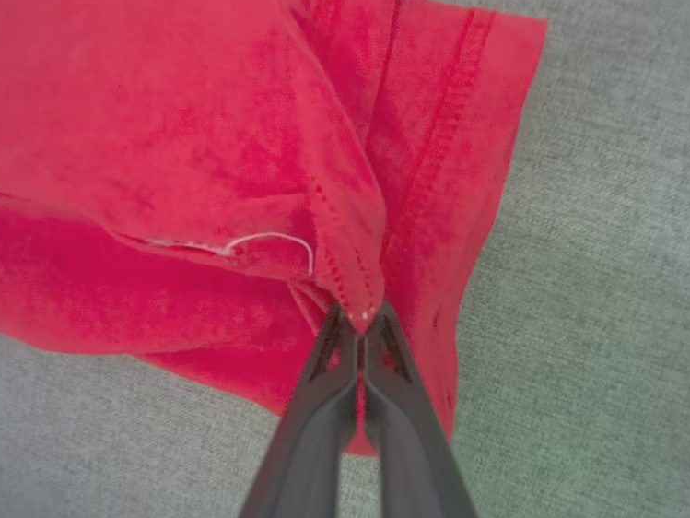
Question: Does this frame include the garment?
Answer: Yep.

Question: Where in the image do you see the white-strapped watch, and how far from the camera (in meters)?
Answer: White-strapped watch not visible.

